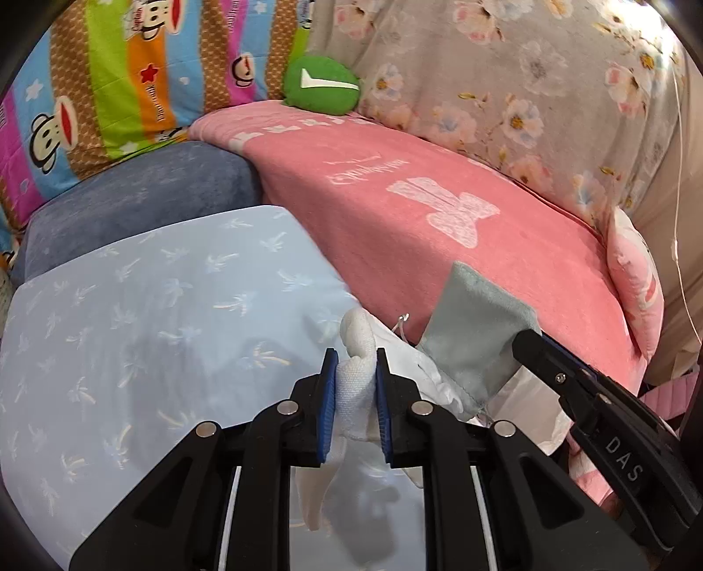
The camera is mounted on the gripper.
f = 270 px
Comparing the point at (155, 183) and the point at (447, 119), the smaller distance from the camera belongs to the point at (155, 183).
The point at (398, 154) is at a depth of 71.9 centimetres.
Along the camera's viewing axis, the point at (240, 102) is 81.1 centimetres out.
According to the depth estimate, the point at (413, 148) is 80.2 centimetres from the camera.
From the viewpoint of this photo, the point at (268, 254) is 38.6 centimetres away.
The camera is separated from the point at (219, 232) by 40.1 centimetres.
